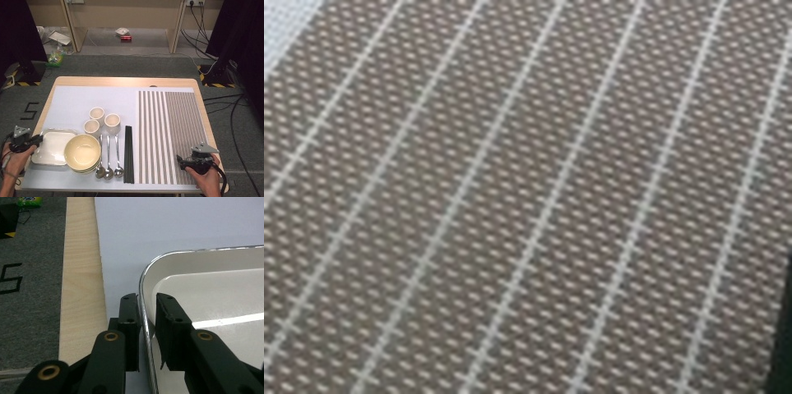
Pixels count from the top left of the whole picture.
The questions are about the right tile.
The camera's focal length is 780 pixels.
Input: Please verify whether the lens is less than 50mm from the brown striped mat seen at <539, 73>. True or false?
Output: False.
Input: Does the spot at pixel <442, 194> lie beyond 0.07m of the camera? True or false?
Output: True.
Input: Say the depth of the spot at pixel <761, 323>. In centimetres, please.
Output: Roughly 11.5cm.
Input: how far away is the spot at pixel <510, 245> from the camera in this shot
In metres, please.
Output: Roughly 0.115m.
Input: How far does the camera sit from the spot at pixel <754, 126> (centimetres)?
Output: Roughly 13.4cm.
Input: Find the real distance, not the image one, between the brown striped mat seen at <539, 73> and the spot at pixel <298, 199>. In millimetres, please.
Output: Roughly 46mm.
